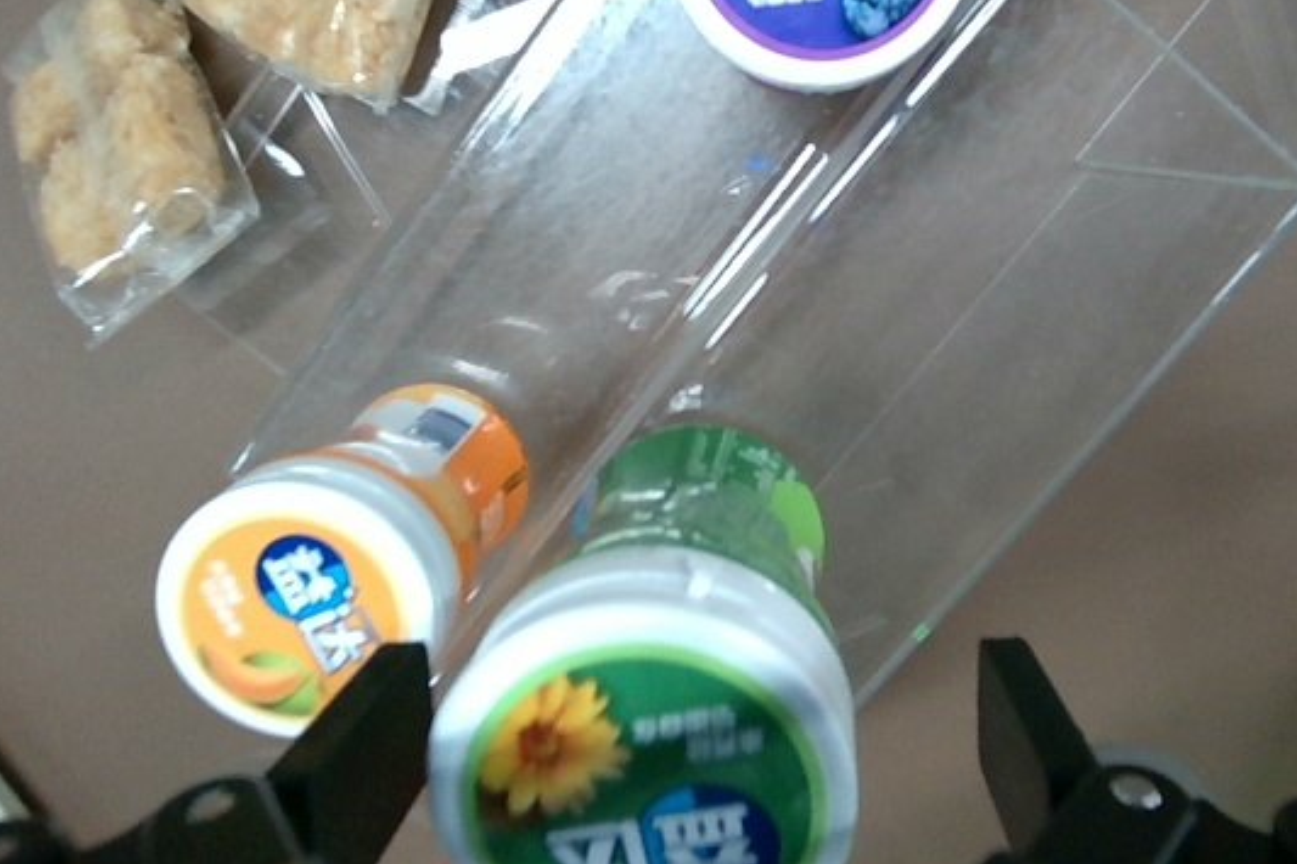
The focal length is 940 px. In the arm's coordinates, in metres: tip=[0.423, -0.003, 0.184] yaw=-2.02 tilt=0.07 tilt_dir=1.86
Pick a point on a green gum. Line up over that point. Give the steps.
Green gum: pixel (646, 748)
Where the gripper would land: (713, 649)
Gap right in the image ≈ -0.003 m
Gap up in the image ≈ 0.009 m (measured in the arm's xy plane; from this camera angle, the point appears below the landing spot)
Image right, in the arm's axes = (cos(yaw), sin(yaw)) = (cos(-2.02), sin(-2.02)) = (-0.434, -0.901)
Image up, in the arm's axes = (-sin(yaw), cos(yaw)) = (0.901, -0.434)
Move = gap right × image right + gap up × image up = -0.003 × (-0.434, -0.901) + 0.009 × (0.901, -0.434) = (0.009, -0.001) m
Target = tip + move = (0.423, -0.003) + (0.009, -0.001) = (0.432, -0.004) m
Distance to move = √(0.009² + (-0.001)²) = 0.009 m
Lined up to begin with (within 0.02 m)? 0.009 < 0.02, so yes
